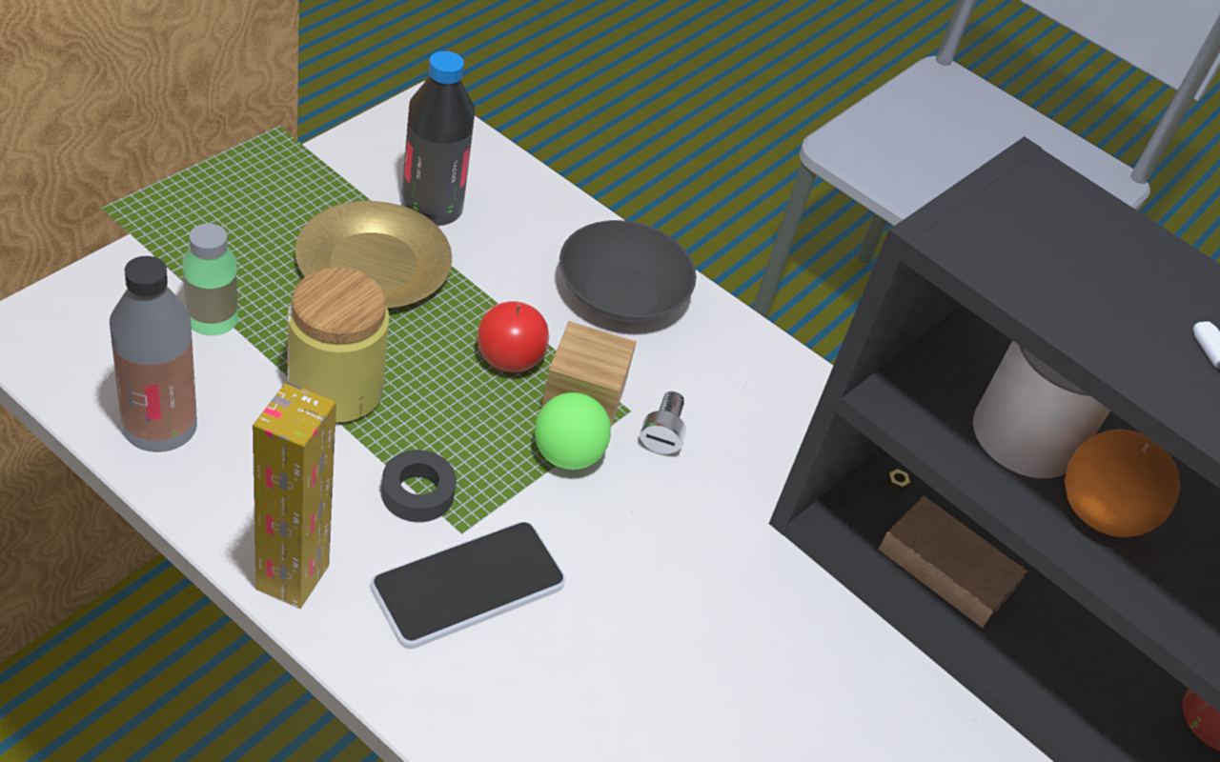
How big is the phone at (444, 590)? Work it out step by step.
Actual size ~ 14.1 cm
Endpoints: (385, 614), (548, 550)
Size in the image = sqrt((548 - 385)**2 + (614 - 550)**2) = 175 px
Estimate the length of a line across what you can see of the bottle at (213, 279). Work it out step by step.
Actual size ~ 4.4 cm
Endpoints: (183, 281), (236, 278)
Size in the image = sqrt((236 - 183)**2 + (281 - 278)**2) = 53 px
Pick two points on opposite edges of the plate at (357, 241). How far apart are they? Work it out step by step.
Actual size ~ 14.1 cm
Endpoints: (307, 223), (447, 275)
Size in the image = sqrt((447 - 307)**2 + (275 - 223)**2) = 149 px
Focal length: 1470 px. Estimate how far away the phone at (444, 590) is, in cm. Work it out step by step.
Depth = focal length * actual size / size in the image = 1470 * 14.1 / 175 = 118.4 cm
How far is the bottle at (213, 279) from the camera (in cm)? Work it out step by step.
Depth = focal length * actual size / size in the image = 1470 * 4.4 / 53 = 122.0 cm
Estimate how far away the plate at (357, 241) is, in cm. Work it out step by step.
Depth = focal length * actual size / size in the image = 1470 * 14.1 / 149 = 139.1 cm
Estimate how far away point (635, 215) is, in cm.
278.9
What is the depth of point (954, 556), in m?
1.193
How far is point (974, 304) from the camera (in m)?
0.971
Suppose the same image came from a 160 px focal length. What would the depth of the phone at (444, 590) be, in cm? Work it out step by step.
Depth = focal length * actual size / size in the image = 160 * 14.1 / 175 = 12.9 cm
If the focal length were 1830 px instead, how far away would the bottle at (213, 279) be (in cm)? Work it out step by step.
Depth = focal length * actual size / size in the image = 1830 * 4.4 / 53 = 151.9 cm
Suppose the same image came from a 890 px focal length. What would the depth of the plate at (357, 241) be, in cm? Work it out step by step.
Depth = focal length * actual size / size in the image = 890 * 14.1 / 149 = 84.2 cm
